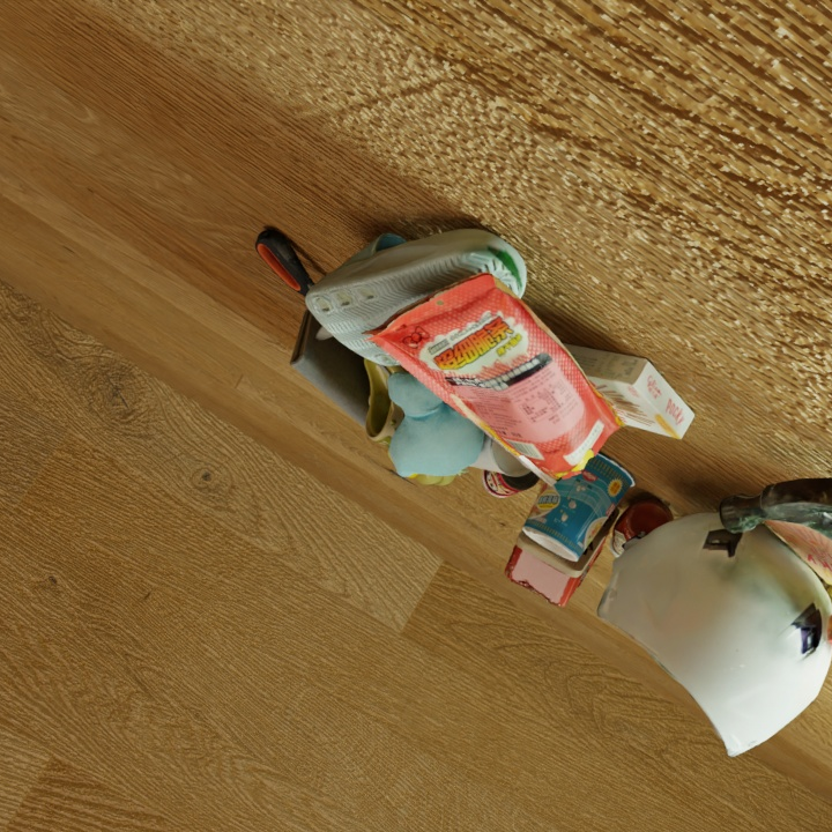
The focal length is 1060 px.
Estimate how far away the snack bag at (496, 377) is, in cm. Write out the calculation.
Opposite edges: (423, 301), (596, 454)
True size: about 17.9 cm
Size in the image = sqrt((596 - 423)^2 + (454 - 301)^2) = 231 px
Distance from the camera = focal length * true size / size in the image = 1060 * 17.9 / 231 = 82.1 cm
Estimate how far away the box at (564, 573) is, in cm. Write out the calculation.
Opposite edges: (614, 508), (560, 607)
True size: about 13.6 cm
Size in the image = sqrt((614 - 560)^2 + (607 - 508)^2) = 113 px
Distance from the camera = focal length * true size / size in the image = 1060 * 13.6 / 113 = 127.6 cm
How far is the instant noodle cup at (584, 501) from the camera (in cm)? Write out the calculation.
Opposite edges: (609, 458), (544, 549)
True size: about 12.4 cm
Size in the image = sqrt((609 - 544)^2 + (549 - 458)^2) = 112 px
Distance from the camera = focal length * true size / size in the image = 1060 * 12.4 / 112 = 117.4 cm
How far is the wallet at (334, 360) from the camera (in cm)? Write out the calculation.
Opposite edges: (307, 310), (362, 424)
True size: about 15.0 cm
Size in the image = sqrt((362 - 307)^2 + (424 - 310)^2) = 127 px
Distance from the camera = focal length * true size / size in the image = 1060 * 15.0 / 127 = 125.2 cm
